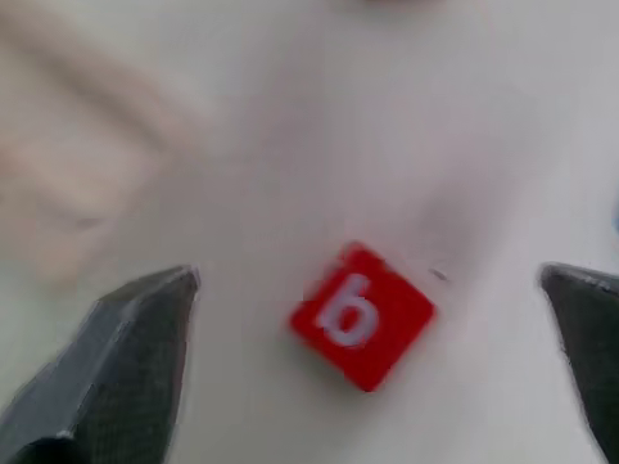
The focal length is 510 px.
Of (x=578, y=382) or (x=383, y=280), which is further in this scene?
(x=383, y=280)

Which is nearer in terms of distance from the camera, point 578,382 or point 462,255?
point 578,382

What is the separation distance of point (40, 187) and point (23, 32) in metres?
0.047

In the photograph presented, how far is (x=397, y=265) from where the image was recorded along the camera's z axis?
0.476 ft

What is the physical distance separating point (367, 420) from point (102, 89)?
122 millimetres

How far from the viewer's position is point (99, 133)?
14.9 cm

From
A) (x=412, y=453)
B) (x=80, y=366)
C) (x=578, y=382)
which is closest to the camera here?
(x=80, y=366)

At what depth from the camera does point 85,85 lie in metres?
0.151

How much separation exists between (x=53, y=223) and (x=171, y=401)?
0.277ft

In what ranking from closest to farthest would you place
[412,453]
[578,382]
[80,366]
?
[80,366] → [578,382] → [412,453]

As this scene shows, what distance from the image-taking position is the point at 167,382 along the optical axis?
82mm

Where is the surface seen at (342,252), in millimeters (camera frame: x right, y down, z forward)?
(10, 6, 145)

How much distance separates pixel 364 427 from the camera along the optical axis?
135 millimetres

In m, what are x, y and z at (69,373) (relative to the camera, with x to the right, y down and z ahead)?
(-0.030, 0.018, 0.063)

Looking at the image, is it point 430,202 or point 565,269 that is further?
point 430,202

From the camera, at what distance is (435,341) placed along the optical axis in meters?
0.139

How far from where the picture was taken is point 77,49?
15.2 cm

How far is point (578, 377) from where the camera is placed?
3.46 inches

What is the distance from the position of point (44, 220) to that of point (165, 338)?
8.4cm

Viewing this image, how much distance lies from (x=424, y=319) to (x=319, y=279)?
0.102 feet

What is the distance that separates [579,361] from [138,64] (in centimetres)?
13.9

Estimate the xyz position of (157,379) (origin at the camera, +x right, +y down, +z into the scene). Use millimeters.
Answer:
(-23, 23, 77)

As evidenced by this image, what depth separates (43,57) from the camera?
0.151m
